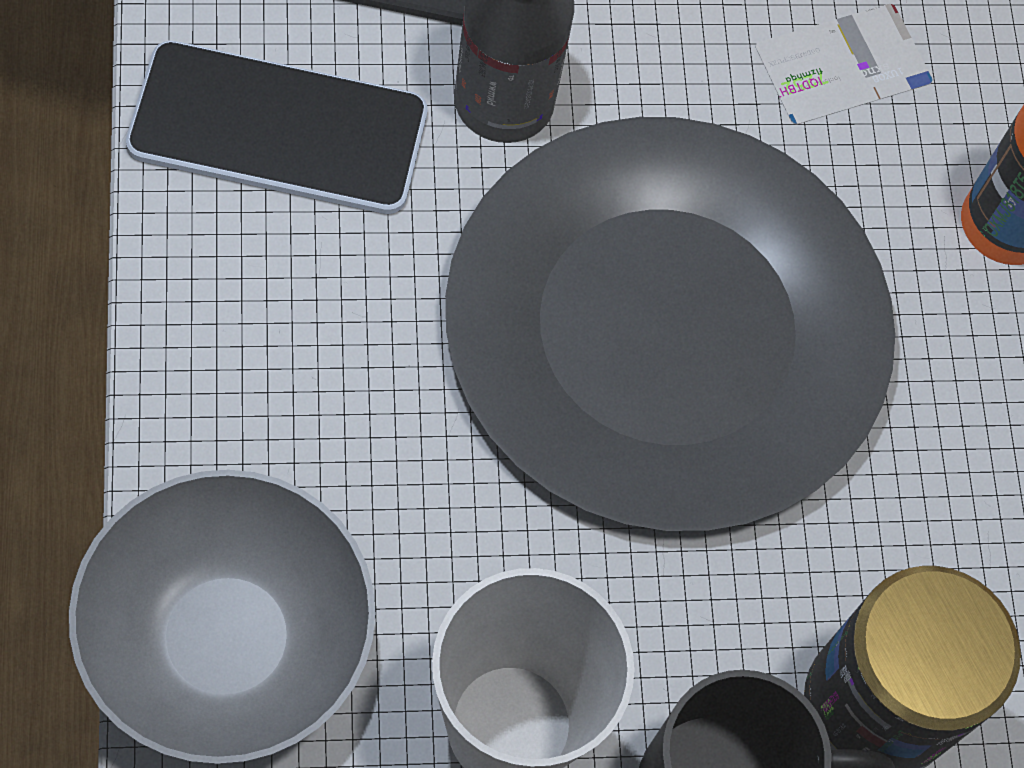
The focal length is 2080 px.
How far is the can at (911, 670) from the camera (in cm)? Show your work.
Physical size ≈ 7.1 cm
Edges: (853, 612), (971, 730)
Size in the image = √((971 - 853)² + (730 - 612)²) = 167 px
Depth = focal length × physical size / size in the image = 2080 × 7.1 / 167 = 88.4 cm
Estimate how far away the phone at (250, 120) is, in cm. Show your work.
Physical size ≈ 14.9 cm
Edges: (139, 97), (416, 156)
Size in the image = √((416 - 139)² + (156 - 97)²) = 283 px
Depth = focal length × physical size / size in the image = 2080 × 14.9 / 283 = 109.5 cm
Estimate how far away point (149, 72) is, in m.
1.093
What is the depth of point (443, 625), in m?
0.885
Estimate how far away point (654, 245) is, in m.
1.084
